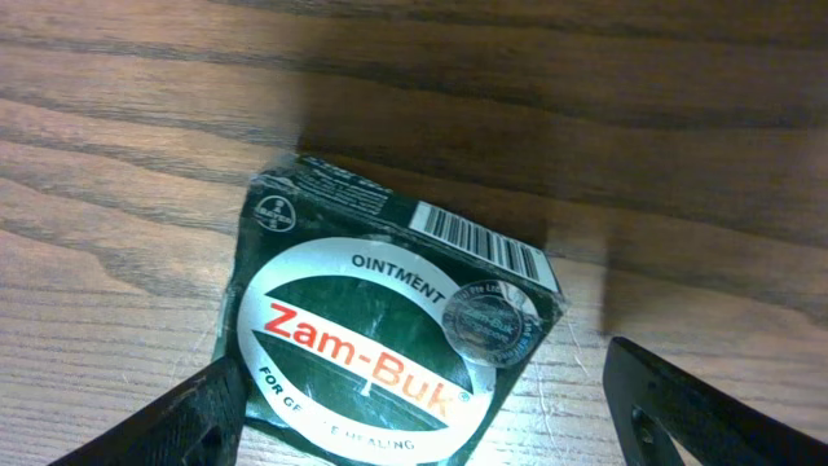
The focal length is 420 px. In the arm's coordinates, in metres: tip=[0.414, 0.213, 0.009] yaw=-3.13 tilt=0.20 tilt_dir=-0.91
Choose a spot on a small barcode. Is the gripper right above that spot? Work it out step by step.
Small barcode: at (519, 258)
Spot straight below the gripper: (409, 385)
Offset right in the image ≈ 0.022 m
Offset up in the image ≈ 0.030 m
Image right, in the arm's axes = (cos(yaw), sin(yaw)) = (cos(-3.13), sin(-3.13)) = (-1.000, -0.012)
Image up, in the arm's axes = (-sin(yaw), cos(yaw)) = (0.012, -1.000)
Move = offset right × image right + offset up × image up = 0.022 × (-1.000, -0.012) + 0.030 × (0.012, -1.000) = (-0.022, -0.030) m
Target = tip + move = (0.414, 0.213) + (-0.022, -0.030) = (0.392, 0.183) m
Length of the move = √((-0.022)² + (-0.030)²) = 0.037 m
Lined up (within 0.02 m)? 0.037 ≥ 0.02, so no
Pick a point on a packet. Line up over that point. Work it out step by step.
Packet: at (392, 304)
Spot straight below the gripper: (409, 385)
Offset right in the image ≈ -0.003 m
Offset up in the image ≈ 0.024 m
Image right, in the arm's axes = (cos(yaw), sin(yaw)) = (cos(-3.13), sin(-3.13)) = (-1.000, -0.012)
Image up, in the arm's axes = (-sin(yaw), cos(yaw)) = (0.012, -1.000)
Move = offset right × image right + offset up × image up = -0.003 × (-1.000, -0.012) + 0.024 × (0.012, -1.000) = (0.003, -0.024) m
Target = tip + move = (0.414, 0.213) + (0.003, -0.024) = (0.417, 0.189) m
Length of the move = √(0.003² + (-0.024)²) = 0.024 m
Lined up before the move (within 0.02 m)? 0.024 ≥ 0.02, so no
